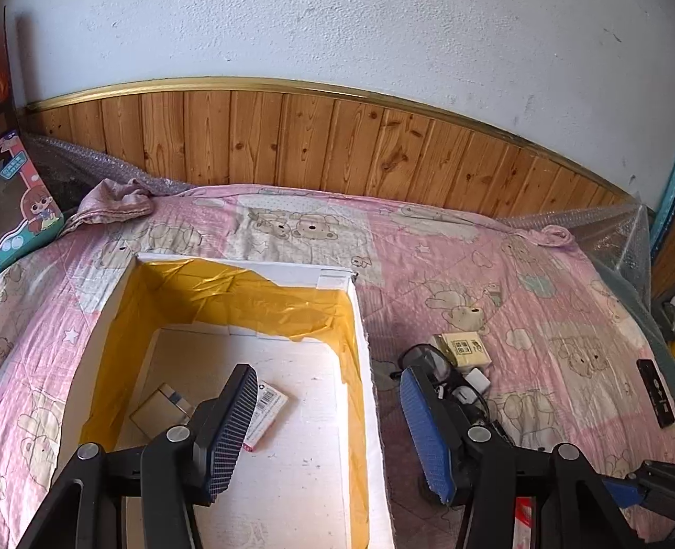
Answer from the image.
The point at <223, 546> sits 194 mm from the camera.
The distance from the camera to the point at <565, 381> is 398 mm.
The straight-line distance between the point at <373, 479> and the point at <223, 546> is 165 mm.
The depth of the point at <129, 199> is 496 mm.
The camera sees the point at <425, 394> at a depth of 100 mm.
The z-distance from the camera to the point at <392, 398> is 345 mm.
Given the point at <526, 507> and the point at <373, 479>, the farther one from the lens is the point at <526, 507>.
